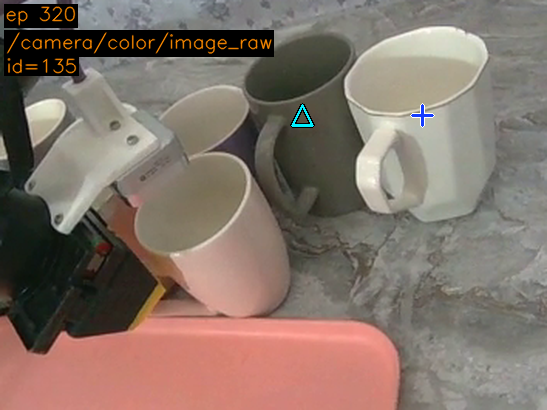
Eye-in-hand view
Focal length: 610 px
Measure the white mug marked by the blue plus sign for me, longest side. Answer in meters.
0.127 m.
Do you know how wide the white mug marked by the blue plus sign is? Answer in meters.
0.079 m.
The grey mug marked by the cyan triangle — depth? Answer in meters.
0.393 m.
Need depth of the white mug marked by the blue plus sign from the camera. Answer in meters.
0.337 m.
